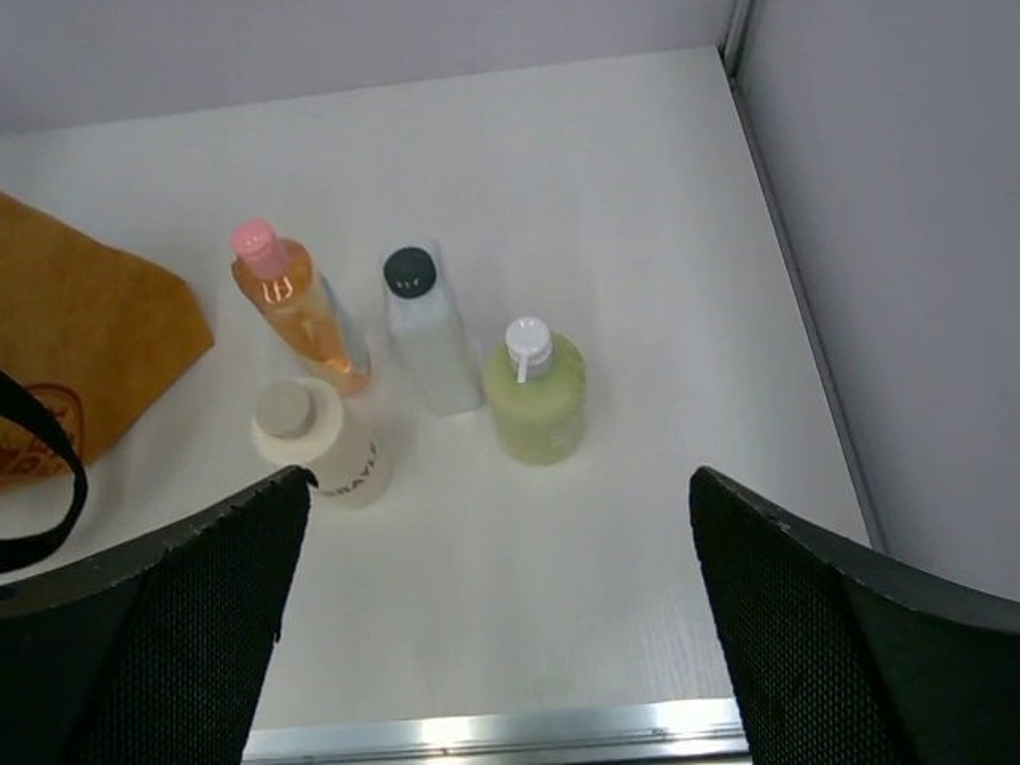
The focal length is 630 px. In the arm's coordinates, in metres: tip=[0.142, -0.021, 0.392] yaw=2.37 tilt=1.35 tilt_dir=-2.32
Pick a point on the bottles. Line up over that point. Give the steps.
Bottles: pixel (542, 399)
Going straight down, the gripper lands at: (551, 636)
Offset right in the image ≈ 0.003 m
Offset up in the image ≈ 0.146 m
Image right, in the arm's axes = (cos(yaw), sin(yaw)) = (cos(2.37), sin(2.37)) = (-0.717, 0.697)
Image up, in the arm's axes = (-sin(yaw), cos(yaw)) = (-0.697, -0.717)
Move = offset right × image right + offset up × image up = 0.003 × (-0.717, 0.697) + 0.146 × (-0.697, -0.717) = (-0.104, -0.103) m
Target = tip + move = (0.142, -0.021) + (-0.104, -0.103) = (0.038, -0.124) m
Distance to move = √((-0.104)² + (-0.103)²) = 0.146 m
Already lined up (within 0.02 m)? 0.146 ≥ 0.02, so no
